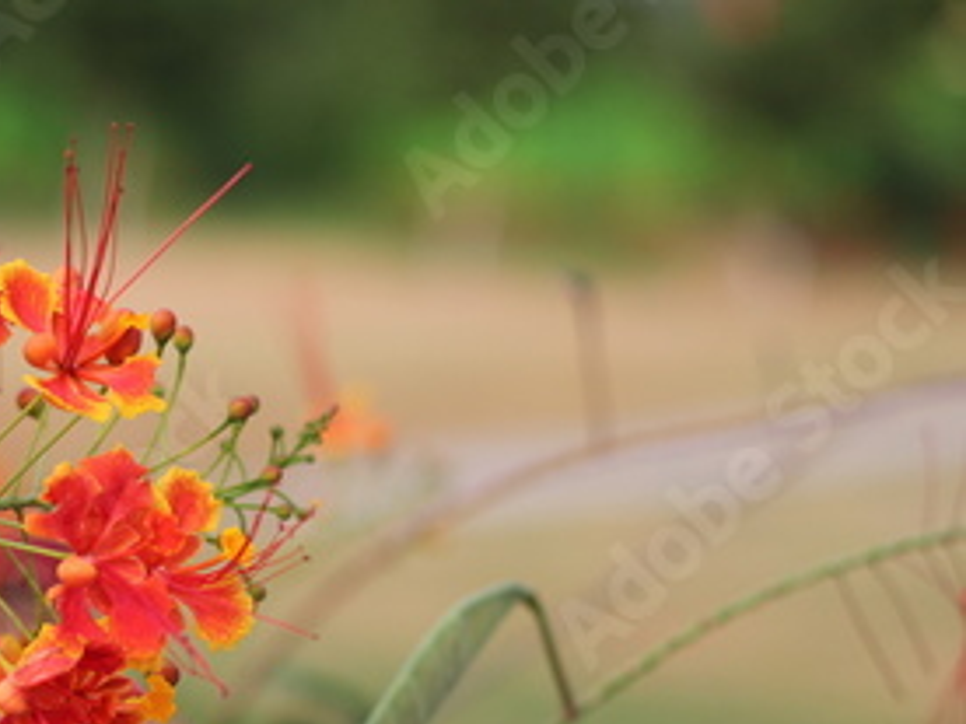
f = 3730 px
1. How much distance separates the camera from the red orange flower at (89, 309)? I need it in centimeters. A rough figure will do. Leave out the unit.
80
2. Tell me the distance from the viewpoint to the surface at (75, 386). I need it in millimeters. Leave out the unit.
784
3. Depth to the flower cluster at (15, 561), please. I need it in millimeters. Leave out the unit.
771
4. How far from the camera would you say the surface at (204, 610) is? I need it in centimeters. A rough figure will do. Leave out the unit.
79
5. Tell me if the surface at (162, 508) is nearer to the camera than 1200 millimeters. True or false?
True
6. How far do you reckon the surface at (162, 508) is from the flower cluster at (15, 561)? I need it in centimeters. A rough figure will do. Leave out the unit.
3
